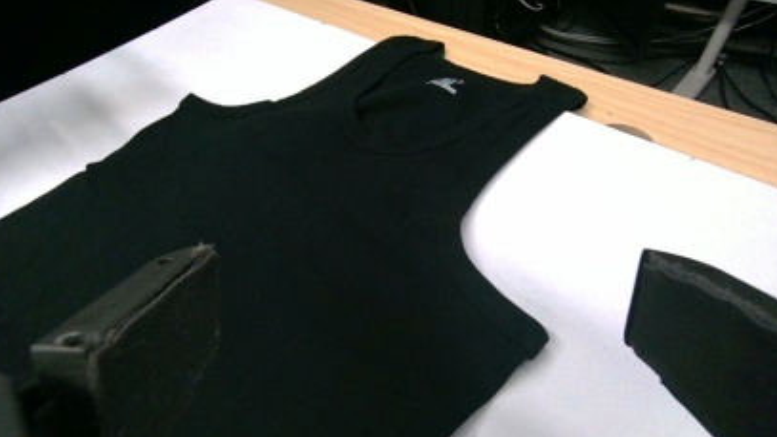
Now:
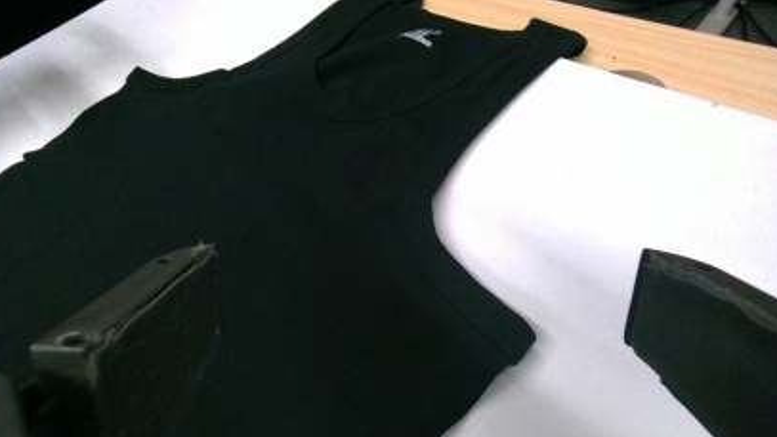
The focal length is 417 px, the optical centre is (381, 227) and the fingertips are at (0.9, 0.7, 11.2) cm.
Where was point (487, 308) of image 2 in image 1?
[507, 313]
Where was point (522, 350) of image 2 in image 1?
[537, 347]
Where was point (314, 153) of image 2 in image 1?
[355, 179]
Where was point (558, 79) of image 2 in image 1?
[564, 129]
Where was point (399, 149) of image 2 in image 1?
[431, 180]
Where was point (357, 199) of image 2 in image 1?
[396, 220]
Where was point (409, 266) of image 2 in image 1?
[442, 277]
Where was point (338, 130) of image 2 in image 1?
[376, 161]
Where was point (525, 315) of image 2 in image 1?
[539, 320]
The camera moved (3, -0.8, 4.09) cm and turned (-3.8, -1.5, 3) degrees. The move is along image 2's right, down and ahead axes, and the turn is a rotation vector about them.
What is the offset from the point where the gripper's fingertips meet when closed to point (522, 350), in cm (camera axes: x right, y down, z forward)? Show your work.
Match in image 1: (537, 347)
Lens distortion: small
Without the rotation = (537, 347) rotated by (3.8, 1.5, -3) degrees = (552, 310)
Parallax in y = 310 - 350 = -40 px
Pixels from centre = 310 - 227 = 83 px
Depth = (focal length · move down - pixels from centre · move ahead) / parallax = (417 · (-0.8) - 83 · 4.09) / (-40) = (-333.6 - 339.47) / (-40) = -673.07 / (-40) = 16.8 cm
Right of the camera = (x - centre x) · depth / focal length = (522 - 381) · 16.8 / 417 = 5.7 cm
Down from the camera = (y - centre y) · depth / focal length = (350 - 227) · 16.8 / 417 = 5.0 cm
From the fingertips = (right, down, depth) - fingertips = (5.7, 5.0, 16.8) - (0.9, 0.7, 11.2) = (4.8, 4.3, 5.6) cm
Between the fingers? no
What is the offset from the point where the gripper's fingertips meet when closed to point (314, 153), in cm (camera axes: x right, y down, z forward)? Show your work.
Match in image 1: (355, 179)
Lens distortion: small
Without the rotation = (355, 179) rotated by (3.8, 1.5, -3) degrees = (363, 152)
Parallax in x = 363 - 314 = 49 px
Pixels from centre = 363 - 381 = -18 px
Depth = (focal length · move right - pixels from centre · move ahead) / parallax = (417 · 3 - (-18) · 4.09) / 49 = (1251 - (-73.62)) / 49 = 1324.62 / 49 = 27.0 cm
Right of the camera = (x - centre x) · depth / focal length = (314 - 381) · 27.0 / 417 = -4.3 cm
Down from the camera = (y - centre y) · depth / focal length = (153 - 227) · 27.0 / 417 = -4.8 cm
From the fingertips = (right, down, depth) - fingertips = (-4.3, -4.8, 27.0) - (0.9, 0.7, 11.2) = (-5.2, -5.5, 15.8) cm
Between the fingers? no
